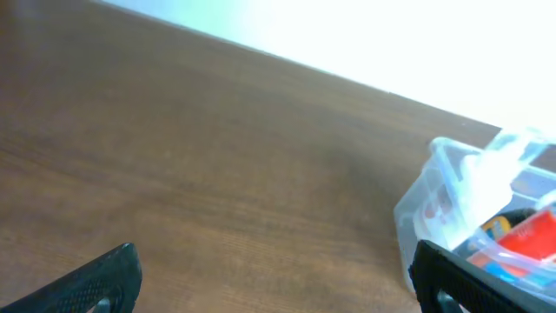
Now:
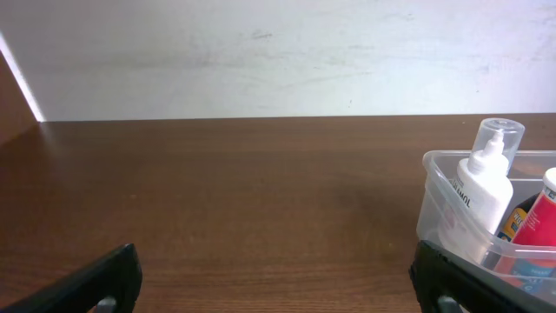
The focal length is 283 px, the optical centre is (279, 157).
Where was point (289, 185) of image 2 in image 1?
[281, 130]
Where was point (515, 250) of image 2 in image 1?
[499, 253]
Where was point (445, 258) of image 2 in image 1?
on the gripper
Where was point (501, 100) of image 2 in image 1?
[506, 113]
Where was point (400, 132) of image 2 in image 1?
[403, 113]
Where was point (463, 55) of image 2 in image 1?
[492, 55]
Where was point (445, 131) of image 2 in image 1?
[444, 126]
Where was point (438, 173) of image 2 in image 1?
[445, 162]
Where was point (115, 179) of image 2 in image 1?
[94, 67]
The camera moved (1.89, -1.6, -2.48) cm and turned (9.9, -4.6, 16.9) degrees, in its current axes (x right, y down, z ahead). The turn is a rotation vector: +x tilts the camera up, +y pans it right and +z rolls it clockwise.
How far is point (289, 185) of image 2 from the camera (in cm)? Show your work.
Same point in image 1: (281, 130)
Lens distortion: small
Without the rotation = (281, 130) rotated by (-9.9, 4.6, -16.9) degrees = (303, 176)
Disparity in x = 303 - 289 = 14 px
Pixels from centre = 303 - 279 = 24 px
Depth = (focal length × move right - pixels from centre × move ahead) / disparity = (283 × 1.89 - 24 × (-2.48)) / 14 = (534.87 - (-59.52)) / 14 = 594.39 / 14 = 42.5 cm
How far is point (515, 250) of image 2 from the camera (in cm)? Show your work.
Same point in image 1: (499, 253)
Lens distortion: small
Without the rotation = (499, 253) rotated by (-9.9, 4.6, -16.9) degrees = (582, 237)
Disparity in x = 582 - 515 = 67 px
Pixels from centre = 582 - 279 = 303 px
Depth = (focal length × move right - pixels from centre × move ahead) / disparity = (283 × 1.89 - 303 × (-2.48)) / 67 = (534.87 - (-751.44)) / 67 = 1286.31 / 67 = 19.2 cm
